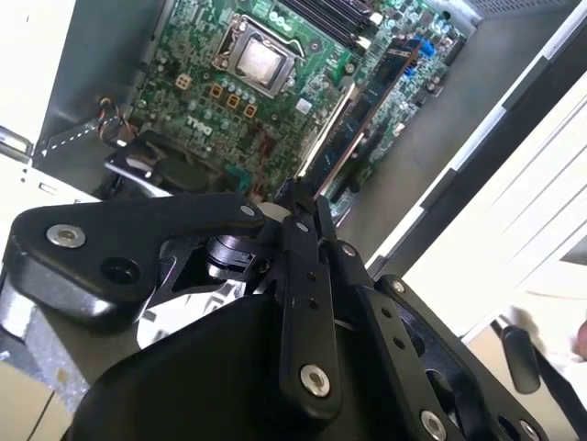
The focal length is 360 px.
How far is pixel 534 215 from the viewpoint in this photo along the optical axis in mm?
237

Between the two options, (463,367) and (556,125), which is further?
(556,125)

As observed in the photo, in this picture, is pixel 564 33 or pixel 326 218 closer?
pixel 326 218

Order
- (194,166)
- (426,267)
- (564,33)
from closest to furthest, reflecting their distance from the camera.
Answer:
(564,33), (426,267), (194,166)

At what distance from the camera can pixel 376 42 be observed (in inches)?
13.18

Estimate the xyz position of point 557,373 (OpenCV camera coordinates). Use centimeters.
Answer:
(67.4, 39.1, 91.4)

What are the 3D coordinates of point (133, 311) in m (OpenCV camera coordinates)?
(-0.029, 0.017, 0.066)

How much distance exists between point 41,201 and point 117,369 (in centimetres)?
22.2

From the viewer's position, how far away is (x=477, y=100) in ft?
0.906

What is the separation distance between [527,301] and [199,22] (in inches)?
35.59

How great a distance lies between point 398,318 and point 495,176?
0.598 ft

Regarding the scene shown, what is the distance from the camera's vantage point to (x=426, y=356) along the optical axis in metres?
0.099

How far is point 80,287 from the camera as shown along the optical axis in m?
0.062

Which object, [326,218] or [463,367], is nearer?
[463,367]

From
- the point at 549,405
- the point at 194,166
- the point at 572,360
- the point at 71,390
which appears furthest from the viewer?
the point at 549,405

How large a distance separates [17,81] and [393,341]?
0.824 ft

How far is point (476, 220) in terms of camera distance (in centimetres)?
24.4

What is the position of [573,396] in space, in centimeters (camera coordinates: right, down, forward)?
(68.7, 43.1, 87.9)

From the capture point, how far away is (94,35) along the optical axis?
0.232 m

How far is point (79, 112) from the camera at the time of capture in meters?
0.265

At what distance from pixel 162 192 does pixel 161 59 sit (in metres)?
0.155

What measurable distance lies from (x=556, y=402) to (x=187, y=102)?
1.158m

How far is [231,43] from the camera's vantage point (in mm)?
329
